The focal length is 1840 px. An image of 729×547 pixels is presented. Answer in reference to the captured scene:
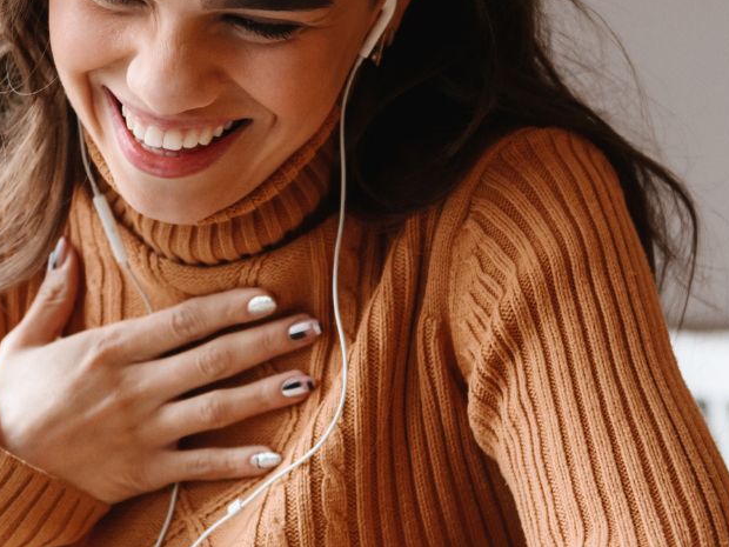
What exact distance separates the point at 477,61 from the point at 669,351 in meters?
0.23

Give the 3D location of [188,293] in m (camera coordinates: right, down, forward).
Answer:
(-0.11, 0.01, 1.13)

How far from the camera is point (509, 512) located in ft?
3.71

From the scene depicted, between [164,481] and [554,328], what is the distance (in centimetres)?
26

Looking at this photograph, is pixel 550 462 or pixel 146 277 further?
pixel 146 277

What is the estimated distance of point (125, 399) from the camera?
3.51 feet

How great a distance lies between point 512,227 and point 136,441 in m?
0.25

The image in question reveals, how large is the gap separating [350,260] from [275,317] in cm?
6

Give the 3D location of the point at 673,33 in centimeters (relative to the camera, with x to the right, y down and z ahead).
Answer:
(58, -46, 362)

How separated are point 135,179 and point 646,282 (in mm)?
290

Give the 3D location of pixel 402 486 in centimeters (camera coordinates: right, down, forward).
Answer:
(2, 12, 109)

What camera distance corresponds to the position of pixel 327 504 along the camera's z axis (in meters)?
1.07

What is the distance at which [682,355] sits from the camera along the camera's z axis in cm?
232

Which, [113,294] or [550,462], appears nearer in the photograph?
[550,462]

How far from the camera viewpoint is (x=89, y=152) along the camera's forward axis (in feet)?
3.80

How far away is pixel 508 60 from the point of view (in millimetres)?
1122

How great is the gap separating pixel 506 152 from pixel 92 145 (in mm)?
263

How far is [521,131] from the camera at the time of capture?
3.56ft

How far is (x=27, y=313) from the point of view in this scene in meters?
1.15

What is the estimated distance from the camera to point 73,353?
1.08m
